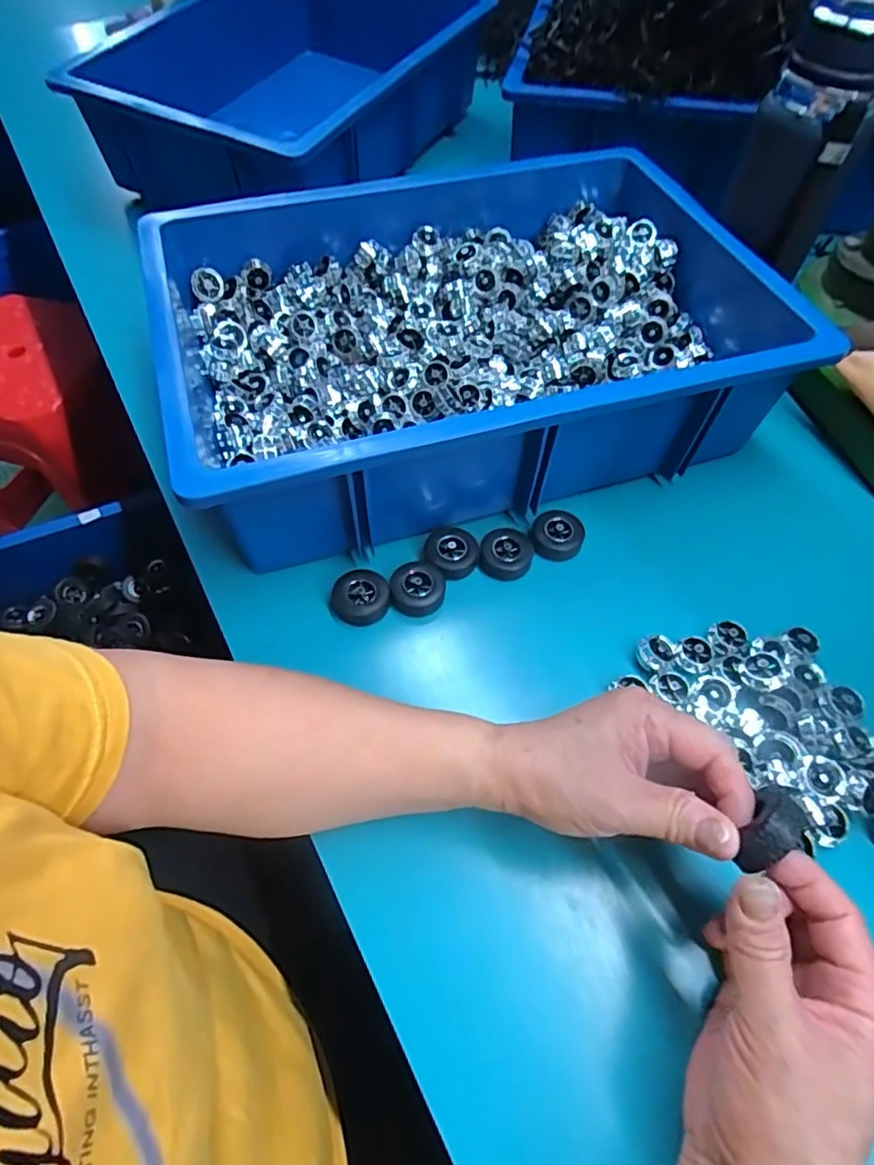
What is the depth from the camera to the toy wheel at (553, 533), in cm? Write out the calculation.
Edge pixels: (528, 534), (585, 534)
Actual size parallel to the image plane ≈ 4.2 cm
Size in pixels = 585 - 528 = 57 px
Focal length ≈ 600 px
Depth = focal length · actual size / size in pixels = 600 · 4.2 / 57 = 44.2 cm
